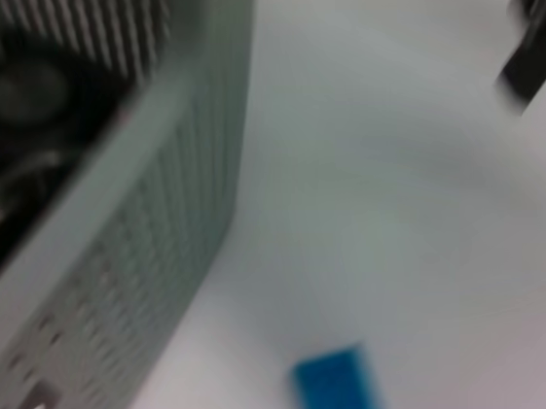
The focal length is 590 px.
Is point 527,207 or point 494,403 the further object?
point 527,207

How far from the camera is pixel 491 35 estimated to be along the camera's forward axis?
38.1 cm

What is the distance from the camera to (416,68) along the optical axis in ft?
1.20

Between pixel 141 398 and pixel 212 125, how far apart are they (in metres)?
0.13

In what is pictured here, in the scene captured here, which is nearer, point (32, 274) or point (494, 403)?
point (32, 274)

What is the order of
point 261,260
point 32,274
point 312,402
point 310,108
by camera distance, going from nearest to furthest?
point 32,274, point 312,402, point 261,260, point 310,108

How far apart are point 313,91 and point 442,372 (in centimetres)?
17.1

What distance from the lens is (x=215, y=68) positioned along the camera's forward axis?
0.600ft

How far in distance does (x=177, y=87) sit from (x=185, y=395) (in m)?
0.17

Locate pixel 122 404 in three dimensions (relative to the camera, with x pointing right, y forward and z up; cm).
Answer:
(-6.1, 24.0, -8.1)

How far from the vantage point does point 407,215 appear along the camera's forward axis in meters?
0.32

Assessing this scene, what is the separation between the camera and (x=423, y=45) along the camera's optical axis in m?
0.37

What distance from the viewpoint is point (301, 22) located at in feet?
1.23

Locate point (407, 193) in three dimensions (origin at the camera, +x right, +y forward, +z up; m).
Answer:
(0.073, 0.322, 0.006)

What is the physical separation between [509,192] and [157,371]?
20.7 centimetres

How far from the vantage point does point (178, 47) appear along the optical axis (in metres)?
0.14

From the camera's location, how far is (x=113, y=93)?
0.30m

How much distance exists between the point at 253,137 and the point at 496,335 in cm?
16.1

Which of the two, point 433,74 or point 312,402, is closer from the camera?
point 312,402

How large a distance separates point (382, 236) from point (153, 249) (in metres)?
0.15

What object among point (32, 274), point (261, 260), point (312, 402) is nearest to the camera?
point (32, 274)

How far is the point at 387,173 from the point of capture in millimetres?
327

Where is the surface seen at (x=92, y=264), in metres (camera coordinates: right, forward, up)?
(-0.046, 0.153, -0.016)
